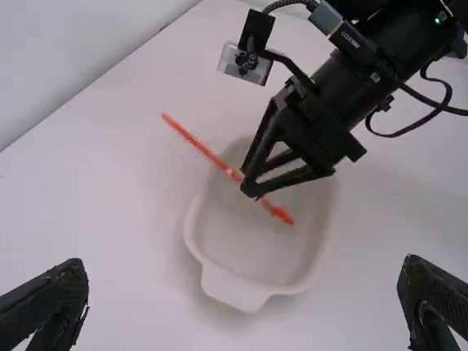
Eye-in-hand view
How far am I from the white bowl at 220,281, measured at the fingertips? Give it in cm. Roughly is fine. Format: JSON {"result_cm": 20}
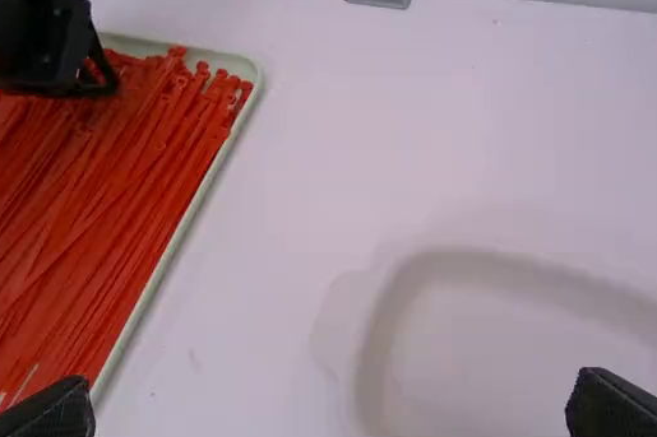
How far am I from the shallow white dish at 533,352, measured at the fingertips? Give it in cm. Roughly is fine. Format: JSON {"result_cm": 24}
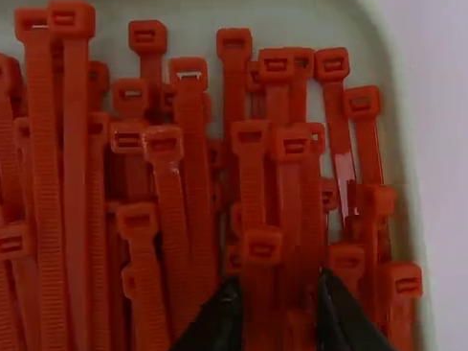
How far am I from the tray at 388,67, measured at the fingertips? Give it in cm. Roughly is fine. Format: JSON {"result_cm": 7}
